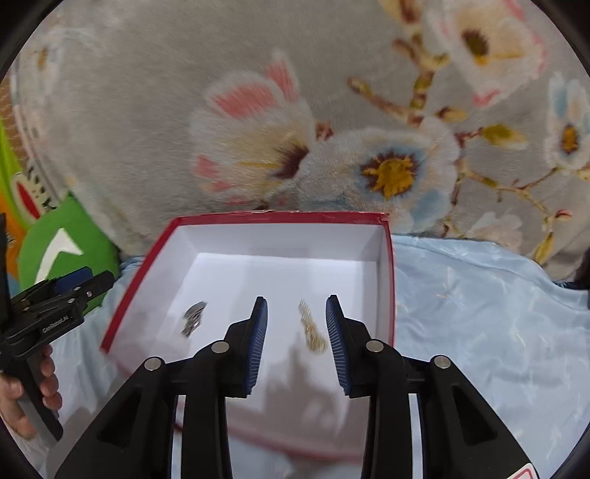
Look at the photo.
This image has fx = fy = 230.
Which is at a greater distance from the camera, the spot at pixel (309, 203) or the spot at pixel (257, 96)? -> spot at pixel (309, 203)
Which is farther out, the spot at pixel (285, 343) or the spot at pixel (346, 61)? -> spot at pixel (285, 343)
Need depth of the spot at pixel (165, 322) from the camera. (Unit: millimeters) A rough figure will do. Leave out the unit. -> 308
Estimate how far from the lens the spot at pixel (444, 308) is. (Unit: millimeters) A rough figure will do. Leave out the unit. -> 238
